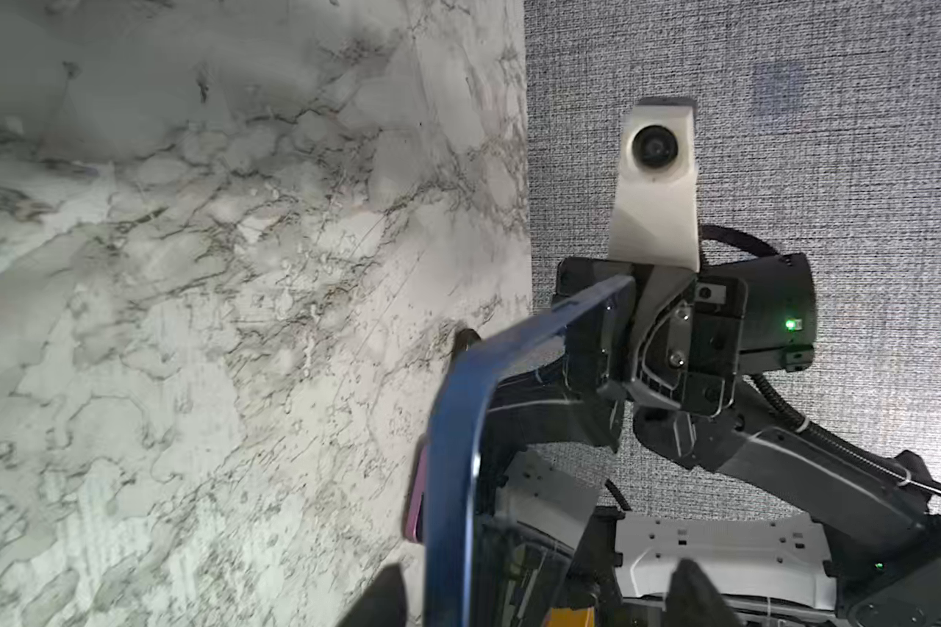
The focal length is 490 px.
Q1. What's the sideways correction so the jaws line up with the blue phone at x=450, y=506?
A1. The left/right displacement of the blue phone at x=450, y=506 relative to the tool tip is 1.1 cm left.

